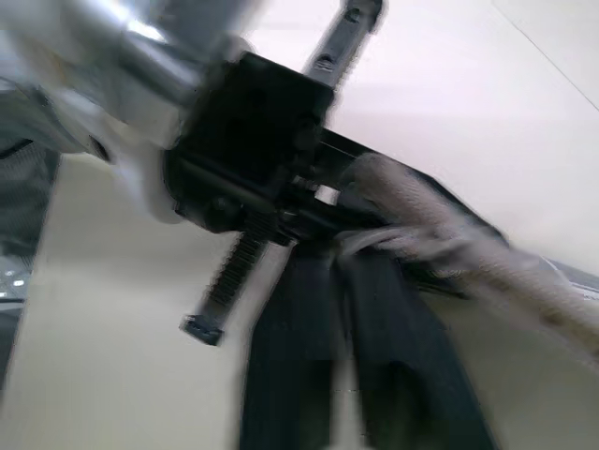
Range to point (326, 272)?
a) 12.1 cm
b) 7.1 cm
b
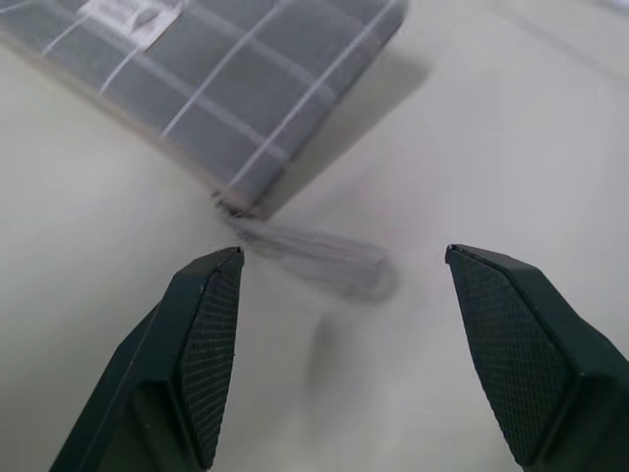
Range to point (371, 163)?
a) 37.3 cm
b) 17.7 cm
b
